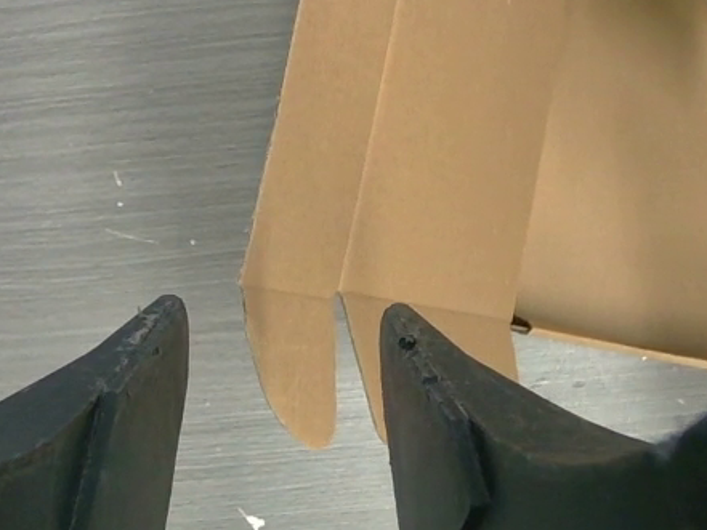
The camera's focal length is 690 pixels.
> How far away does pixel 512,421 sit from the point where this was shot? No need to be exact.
0.08 metres
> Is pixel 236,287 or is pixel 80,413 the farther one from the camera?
pixel 236,287
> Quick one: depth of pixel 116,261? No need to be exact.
0.45 metres
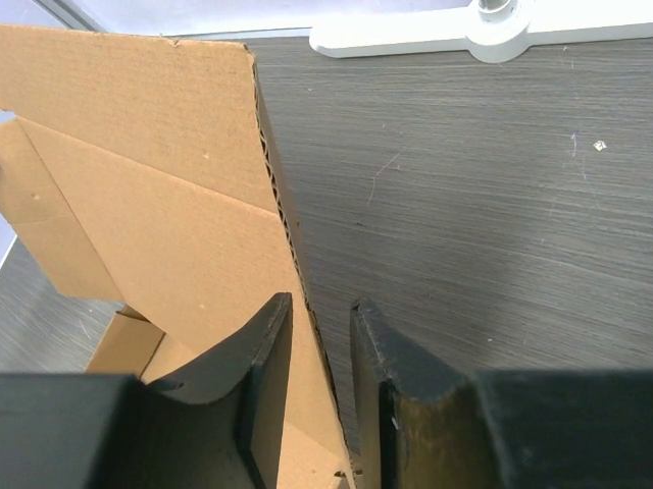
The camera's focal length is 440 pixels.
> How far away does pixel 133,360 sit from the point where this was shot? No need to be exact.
0.43 metres
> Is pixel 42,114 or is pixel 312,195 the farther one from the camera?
pixel 312,195
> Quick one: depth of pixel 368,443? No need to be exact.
0.09 metres
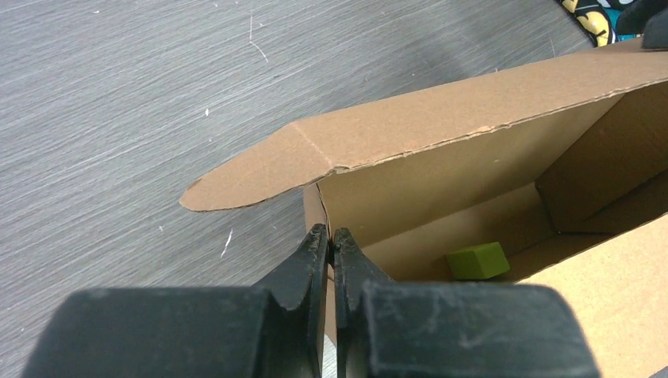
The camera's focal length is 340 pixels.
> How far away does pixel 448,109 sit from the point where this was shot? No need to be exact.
0.15 metres
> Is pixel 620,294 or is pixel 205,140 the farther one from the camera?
pixel 205,140
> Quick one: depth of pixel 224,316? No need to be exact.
0.03 metres
